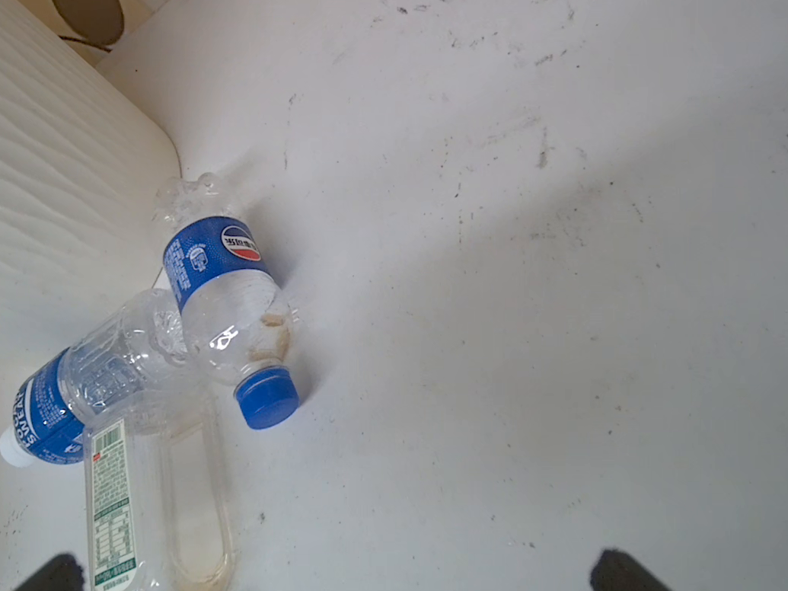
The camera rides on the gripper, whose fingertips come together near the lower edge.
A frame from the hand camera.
What distance lies between the blue label near [65, 401] and the tips of the gripper? 27.4 cm
